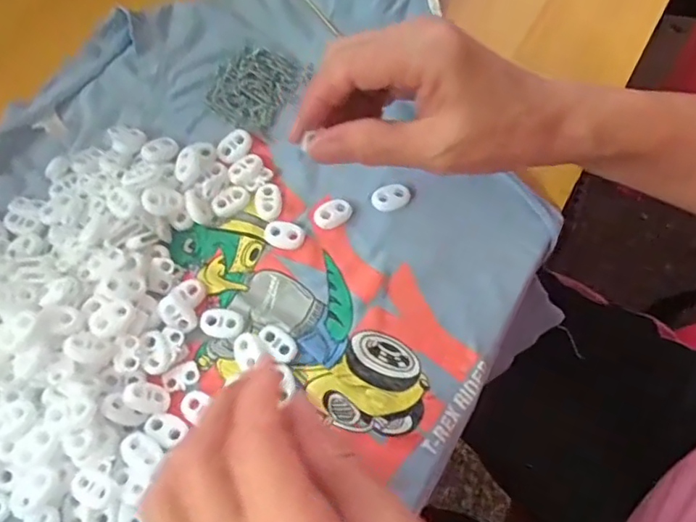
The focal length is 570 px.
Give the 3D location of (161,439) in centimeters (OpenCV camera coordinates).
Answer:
(-9.2, 8.8, 27.9)

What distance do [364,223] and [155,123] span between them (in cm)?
14.2

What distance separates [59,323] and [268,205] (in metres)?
0.125

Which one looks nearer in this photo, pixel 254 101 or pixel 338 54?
pixel 338 54

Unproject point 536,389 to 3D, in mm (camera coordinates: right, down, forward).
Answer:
(161, 110, 485)

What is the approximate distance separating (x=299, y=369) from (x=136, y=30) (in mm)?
237

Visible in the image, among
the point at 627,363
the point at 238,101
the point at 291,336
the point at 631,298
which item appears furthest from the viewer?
the point at 631,298

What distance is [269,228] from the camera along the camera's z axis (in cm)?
32.3

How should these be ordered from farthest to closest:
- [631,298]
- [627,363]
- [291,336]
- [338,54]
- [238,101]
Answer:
[631,298]
[627,363]
[238,101]
[291,336]
[338,54]

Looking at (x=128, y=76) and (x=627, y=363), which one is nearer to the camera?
(x=128, y=76)

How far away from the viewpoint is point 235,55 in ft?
1.200

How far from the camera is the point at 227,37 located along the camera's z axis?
1.237 ft

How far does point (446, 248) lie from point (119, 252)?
18.0 cm

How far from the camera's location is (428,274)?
32.0 cm

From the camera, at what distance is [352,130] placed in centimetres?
27.2

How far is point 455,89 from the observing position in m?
0.253

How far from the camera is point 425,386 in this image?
29.6cm

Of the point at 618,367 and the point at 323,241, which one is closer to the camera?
the point at 323,241

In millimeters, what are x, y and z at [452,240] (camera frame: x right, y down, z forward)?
(61, -12, 331)

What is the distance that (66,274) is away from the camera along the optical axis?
29.6 cm

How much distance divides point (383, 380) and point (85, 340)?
0.152 meters

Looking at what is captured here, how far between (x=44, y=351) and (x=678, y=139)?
0.331 metres

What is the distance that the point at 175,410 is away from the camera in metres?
0.288
